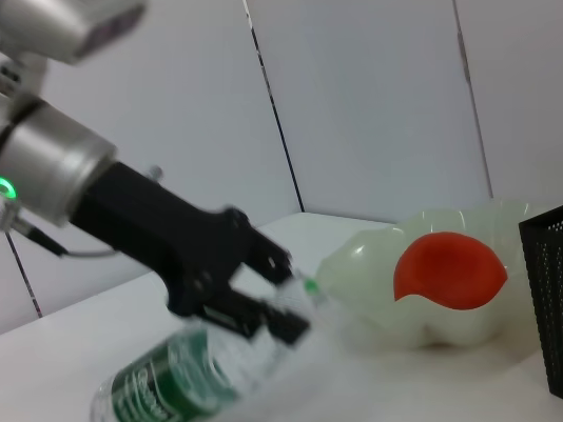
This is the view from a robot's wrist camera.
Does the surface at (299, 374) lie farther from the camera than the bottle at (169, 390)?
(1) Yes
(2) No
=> (1) Yes
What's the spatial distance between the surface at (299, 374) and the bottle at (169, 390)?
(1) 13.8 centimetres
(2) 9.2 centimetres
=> (1) 13.8 centimetres
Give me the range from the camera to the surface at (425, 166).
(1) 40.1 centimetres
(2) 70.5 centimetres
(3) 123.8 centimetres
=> (2) 70.5 centimetres
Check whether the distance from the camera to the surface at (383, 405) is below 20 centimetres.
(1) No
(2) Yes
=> (1) No
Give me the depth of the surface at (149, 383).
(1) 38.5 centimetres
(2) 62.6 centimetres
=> (1) 38.5 centimetres
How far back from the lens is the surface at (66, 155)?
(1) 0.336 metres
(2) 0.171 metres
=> (1) 0.336 metres
